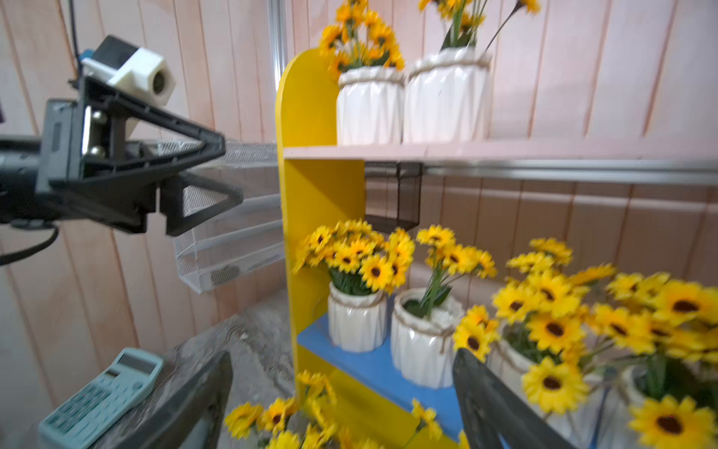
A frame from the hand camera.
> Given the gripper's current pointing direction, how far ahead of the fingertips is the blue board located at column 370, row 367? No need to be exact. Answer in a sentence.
The blue board located at column 370, row 367 lies ahead of the gripper tips, along the gripper axis, by 6 inches.
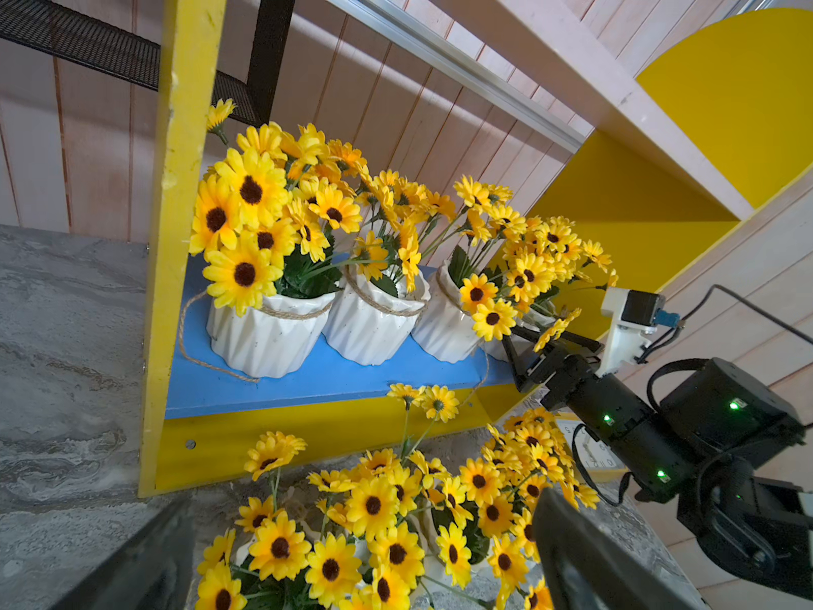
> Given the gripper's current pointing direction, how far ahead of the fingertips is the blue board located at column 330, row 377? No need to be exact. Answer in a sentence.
The blue board located at column 330, row 377 lies ahead of the gripper tips, along the gripper axis, by 7 inches.
